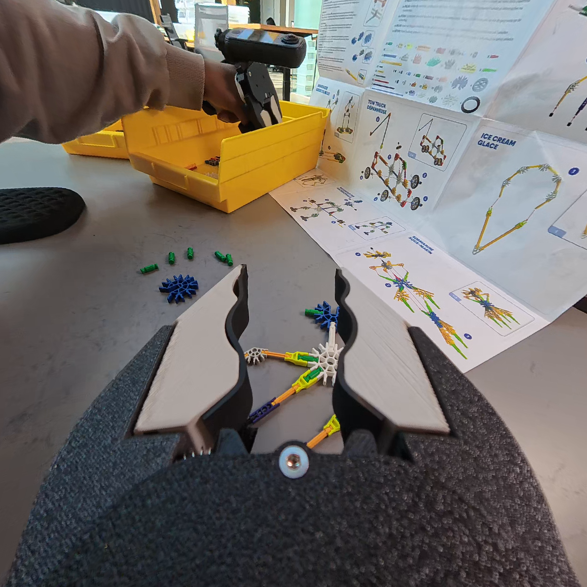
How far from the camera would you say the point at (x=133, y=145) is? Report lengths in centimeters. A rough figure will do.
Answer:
42 cm
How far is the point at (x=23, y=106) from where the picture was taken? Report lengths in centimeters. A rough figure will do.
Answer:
26 cm
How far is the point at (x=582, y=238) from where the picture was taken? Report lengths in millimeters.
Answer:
243 mm
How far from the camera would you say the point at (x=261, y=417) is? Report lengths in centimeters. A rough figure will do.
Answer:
18 cm
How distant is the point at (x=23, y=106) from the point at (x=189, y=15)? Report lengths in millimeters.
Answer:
5550 mm
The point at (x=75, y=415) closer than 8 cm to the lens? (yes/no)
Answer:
no
